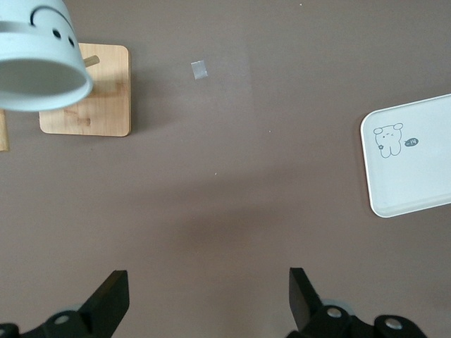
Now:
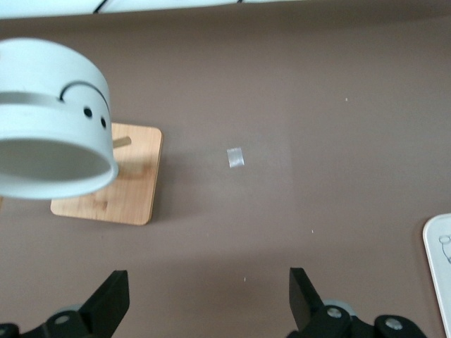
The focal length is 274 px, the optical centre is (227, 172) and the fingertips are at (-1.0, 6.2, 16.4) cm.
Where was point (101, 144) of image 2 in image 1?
[74, 60]
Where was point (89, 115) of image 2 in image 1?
[58, 36]
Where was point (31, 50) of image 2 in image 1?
out of view
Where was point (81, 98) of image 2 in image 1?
[48, 21]
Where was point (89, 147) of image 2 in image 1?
[65, 63]
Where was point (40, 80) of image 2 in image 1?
[11, 8]
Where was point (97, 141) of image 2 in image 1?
[70, 58]
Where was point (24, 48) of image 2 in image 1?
out of view
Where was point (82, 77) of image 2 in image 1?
[44, 2]
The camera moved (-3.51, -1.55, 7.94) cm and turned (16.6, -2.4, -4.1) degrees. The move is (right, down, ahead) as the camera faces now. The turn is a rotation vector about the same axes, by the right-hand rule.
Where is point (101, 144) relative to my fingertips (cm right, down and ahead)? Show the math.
Same point in image 1: (74, 60)
Lens distortion: small
Corrected for the turn = (74, 60) rotated by (-16.6, 2.4, 4.1) degrees = (104, 137)
Shift in y = 137 - 144 = -7 px, too small to triangulate
Depth ≈ 18.8 cm
Right of the camera = (x - centre x) × depth / focal length = (101 - 227) × 18.8 / 274 = -8.6 cm
Down from the camera = (y - centre y) × depth / focal length = (144 - 172) × 18.8 / 274 = -1.9 cm
Offset = (right, down, depth) - fingertips = (-8.6, -1.9, 18.8) - (-1.0, 6.2, 16.4) = (-7.6, -8.1, 2.4) cm
Between the fingers? no
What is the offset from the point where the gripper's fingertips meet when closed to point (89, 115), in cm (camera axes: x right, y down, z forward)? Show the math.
Same point in image 1: (58, 36)
Lens distortion: small
Corrected for the turn = (58, 36) rotated by (-16.6, 2.4, 4.1) degrees = (95, 117)
Shift in x = 95 - 89 = 6 px, too small to triangulate
Depth ≈ 18.7 cm
Right of the camera = (x - centre x) × depth / focal length = (89 - 227) × 18.7 / 274 = -9.4 cm
Down from the camera = (y - centre y) × depth / focal length = (115 - 172) × 18.7 / 274 = -3.9 cm
Offset = (right, down, depth) - fingertips = (-9.4, -3.9, 18.7) - (-1.0, 6.2, 16.4) = (-8.4, -10.1, 2.3) cm
Between the fingers? no
